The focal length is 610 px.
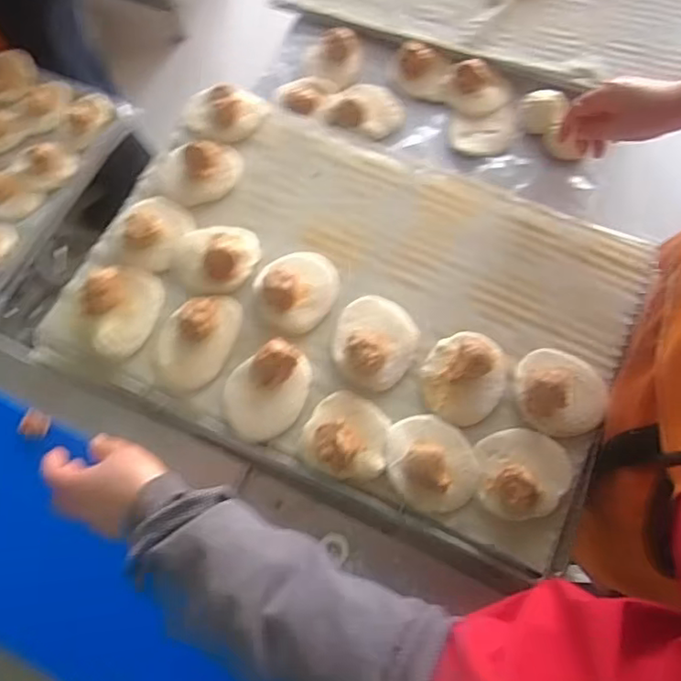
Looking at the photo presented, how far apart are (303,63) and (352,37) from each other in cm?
7.9

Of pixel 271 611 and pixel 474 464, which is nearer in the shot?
pixel 271 611

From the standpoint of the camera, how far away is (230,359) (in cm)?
67.9

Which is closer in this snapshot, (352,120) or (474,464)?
(474,464)

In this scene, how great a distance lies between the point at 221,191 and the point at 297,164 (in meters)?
0.101

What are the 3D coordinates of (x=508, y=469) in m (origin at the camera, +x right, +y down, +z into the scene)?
(0.166, 0.127, 0.597)

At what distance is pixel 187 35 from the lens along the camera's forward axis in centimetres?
194.3

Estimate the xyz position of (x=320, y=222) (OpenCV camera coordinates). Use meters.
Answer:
(-0.024, -0.141, 0.725)

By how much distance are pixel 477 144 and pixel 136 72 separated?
146.8cm

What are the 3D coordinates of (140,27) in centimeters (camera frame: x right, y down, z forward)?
(-60.7, -95.1, 183.8)

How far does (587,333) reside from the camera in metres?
0.667

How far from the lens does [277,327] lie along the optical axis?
68.4 centimetres

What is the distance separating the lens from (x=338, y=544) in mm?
599

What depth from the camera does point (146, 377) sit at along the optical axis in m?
0.669

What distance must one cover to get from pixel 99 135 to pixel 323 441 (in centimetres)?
70.7

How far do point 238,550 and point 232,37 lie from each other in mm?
2070

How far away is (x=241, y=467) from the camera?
63.1 cm

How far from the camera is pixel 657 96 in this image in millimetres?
615

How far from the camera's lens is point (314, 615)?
35.5 cm

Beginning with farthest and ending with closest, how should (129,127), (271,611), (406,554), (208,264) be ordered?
(129,127) > (208,264) > (406,554) > (271,611)

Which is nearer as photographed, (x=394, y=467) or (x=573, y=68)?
(x=394, y=467)

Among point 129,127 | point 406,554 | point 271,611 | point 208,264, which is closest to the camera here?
point 271,611

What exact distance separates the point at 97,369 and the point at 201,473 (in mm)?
172
